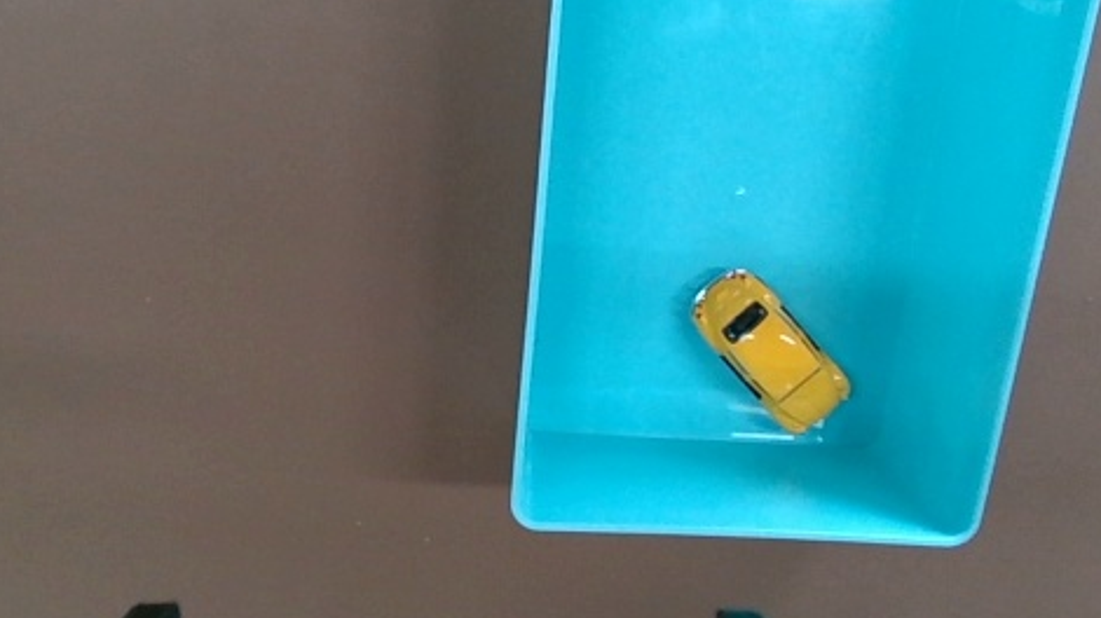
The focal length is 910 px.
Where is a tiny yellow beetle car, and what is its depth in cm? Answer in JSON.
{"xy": [741, 319], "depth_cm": 50.1}
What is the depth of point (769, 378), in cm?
50.6
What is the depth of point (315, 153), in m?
0.497
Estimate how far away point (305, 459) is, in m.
0.541
